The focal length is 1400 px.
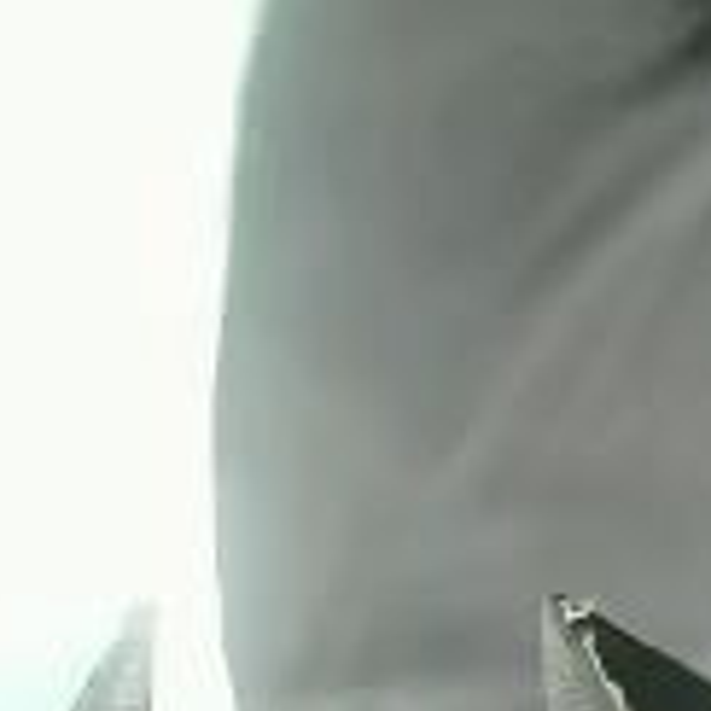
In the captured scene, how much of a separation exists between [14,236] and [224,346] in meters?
0.044

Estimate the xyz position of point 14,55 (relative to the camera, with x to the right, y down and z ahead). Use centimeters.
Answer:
(-4.7, -4.1, 19.6)

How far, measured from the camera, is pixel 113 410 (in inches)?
9.07

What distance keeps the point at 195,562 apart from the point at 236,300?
2.10 inches

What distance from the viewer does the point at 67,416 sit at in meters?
0.227

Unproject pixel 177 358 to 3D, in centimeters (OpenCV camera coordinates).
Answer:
(-2.9, 0.1, 23.0)

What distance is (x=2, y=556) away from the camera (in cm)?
23.5

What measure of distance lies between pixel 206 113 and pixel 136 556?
82 mm

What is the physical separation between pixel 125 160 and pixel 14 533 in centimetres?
6.8

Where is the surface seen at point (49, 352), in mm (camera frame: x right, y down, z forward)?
(-48, 0, 220)

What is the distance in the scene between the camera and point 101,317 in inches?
8.70

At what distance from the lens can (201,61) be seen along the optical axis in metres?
0.206

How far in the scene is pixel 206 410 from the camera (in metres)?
0.238

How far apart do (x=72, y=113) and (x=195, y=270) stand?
0.034 m

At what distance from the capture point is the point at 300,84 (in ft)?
0.707

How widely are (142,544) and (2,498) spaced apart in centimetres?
2.8

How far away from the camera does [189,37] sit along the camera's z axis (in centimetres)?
20.4

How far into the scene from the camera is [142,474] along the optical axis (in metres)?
0.239
